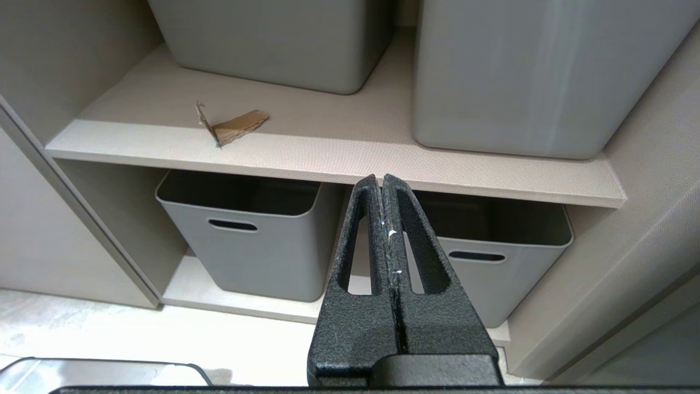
camera range gap pixel column 90, row 260 over pixel column 643, row 138: 23 cm
pixel column 167, row 116 distance to camera: 50 cm
more distant of pixel column 94, row 70 / pixel column 648, row 48: pixel column 94, row 70
pixel column 647, row 211 depth value: 38 cm
depth of pixel column 529, row 198: 42 cm
pixel column 529, row 198 distance from pixel column 648, row 48: 18 cm
distance between pixel column 647, row 211 and pixel column 167, row 116: 61 cm
pixel column 90, row 260 to pixel column 643, row 138 straight line: 83 cm
